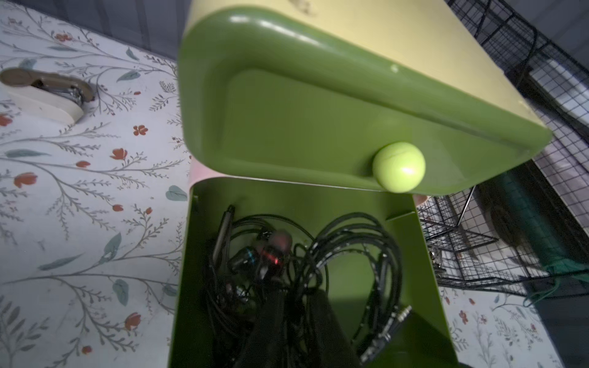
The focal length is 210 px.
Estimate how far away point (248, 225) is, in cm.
17.3
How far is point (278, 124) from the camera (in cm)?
8.3
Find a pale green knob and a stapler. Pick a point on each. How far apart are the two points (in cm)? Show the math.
Pale green knob: at (399, 161), depth ≈ 9.9 cm
Stapler: at (50, 95), depth ≈ 21.8 cm
Gap across the image ≈ 31.9 cm
Depth gap = 21.8 - 9.9 = 11.9 cm
Distance = √(gap across the image² + depth gap²) = √(31.9² + 11.9²) = 34.0 cm
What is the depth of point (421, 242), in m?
0.188
